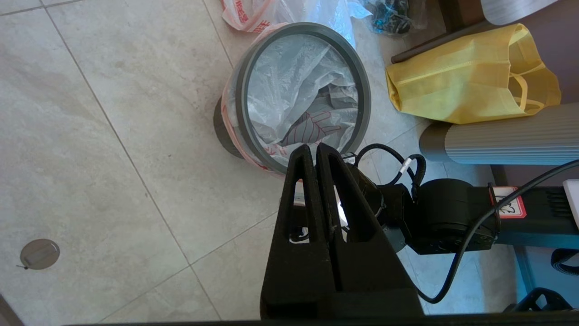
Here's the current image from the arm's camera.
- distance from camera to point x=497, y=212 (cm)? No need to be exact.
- 28 cm.
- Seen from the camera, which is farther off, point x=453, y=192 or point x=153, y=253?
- Point x=153, y=253.
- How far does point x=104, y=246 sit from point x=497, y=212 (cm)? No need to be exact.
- 70 cm.
